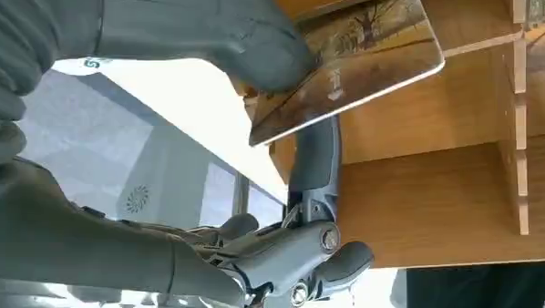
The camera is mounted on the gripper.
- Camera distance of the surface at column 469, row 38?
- 13.5 centimeters
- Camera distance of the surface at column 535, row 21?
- 16.9 centimeters
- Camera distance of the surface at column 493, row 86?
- 19.6 centimeters
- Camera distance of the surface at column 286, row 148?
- 20.1 centimeters
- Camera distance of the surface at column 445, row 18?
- 14.3 centimeters
